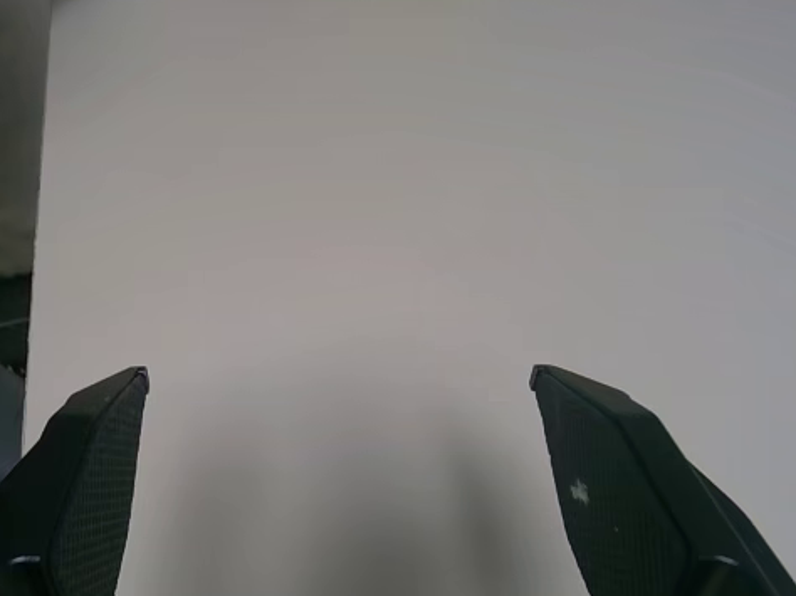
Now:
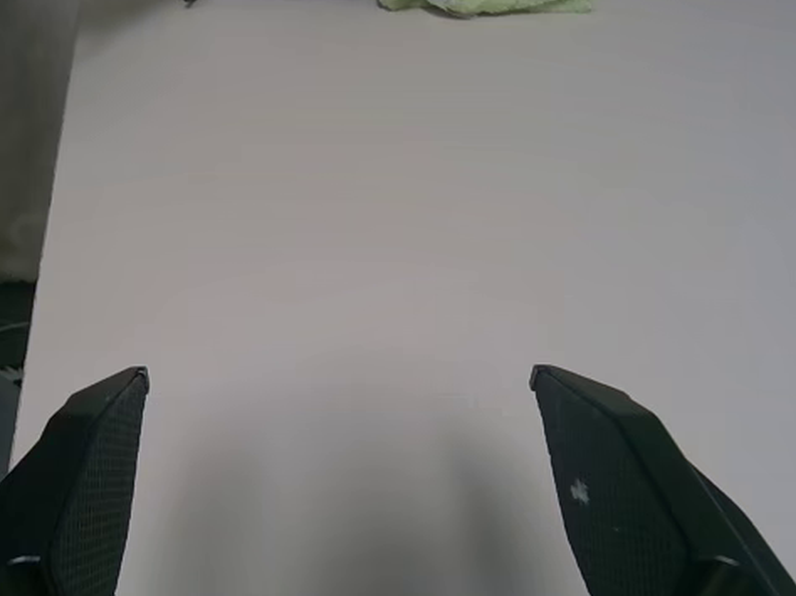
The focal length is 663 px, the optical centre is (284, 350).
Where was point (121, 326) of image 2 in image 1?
[126, 292]
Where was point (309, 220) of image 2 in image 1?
[301, 183]
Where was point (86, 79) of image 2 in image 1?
[69, 60]
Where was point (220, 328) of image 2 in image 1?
[223, 288]
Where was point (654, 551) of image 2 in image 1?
on the gripper
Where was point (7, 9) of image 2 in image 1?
out of view
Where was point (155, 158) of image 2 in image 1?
[144, 133]
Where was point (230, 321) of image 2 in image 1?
[232, 282]
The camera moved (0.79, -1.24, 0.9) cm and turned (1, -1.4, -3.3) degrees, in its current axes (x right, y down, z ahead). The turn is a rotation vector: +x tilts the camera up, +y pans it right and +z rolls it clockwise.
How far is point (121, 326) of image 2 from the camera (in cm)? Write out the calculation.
In image 1: (126, 292)
Lens distortion: small
Corrected for the turn = (126, 292) rotated by (-1, 1.4, 3.3) degrees = (146, 295)
Parallax in y = 295 − 326 = -31 px
Pixels from centre = 295 − 350 = -55 px
Depth = (focal length × move down − pixels from centre × move ahead) ÷ parallax = (663 × (-1.24) − (-55) × 0.9) ÷ (-31) = (-822.12 − (-49.5)) ÷ (-31) = -772.62 ÷ (-31) = 24.9 cm
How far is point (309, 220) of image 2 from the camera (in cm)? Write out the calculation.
In image 1: (301, 183)
Lens distortion: small
Corrected for the turn = (301, 183) rotated by (-1, 1.4, 3.3) degrees = (326, 197)
Parallax in y = 197 − 220 = -23 px
Pixels from centre = 197 − 350 = -153 px
Depth = (focal length × move down − pixels from centre × move ahead) ÷ parallax = (663 × (-1.24) − (-153) × 0.9) ÷ (-23) = (-822.12 − (-137.7)) ÷ (-23) = -684.42 ÷ (-23) = 29.8 cm
